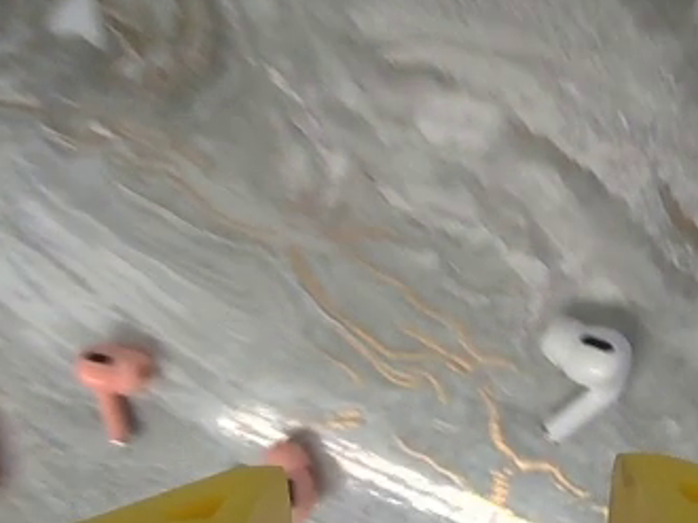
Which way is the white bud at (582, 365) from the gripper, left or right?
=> Right.
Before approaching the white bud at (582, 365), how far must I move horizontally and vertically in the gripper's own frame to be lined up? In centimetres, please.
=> Right: 3.3 cm, down: 5.5 cm.
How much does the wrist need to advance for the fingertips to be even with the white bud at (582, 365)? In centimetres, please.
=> Roughly 9.3 cm.
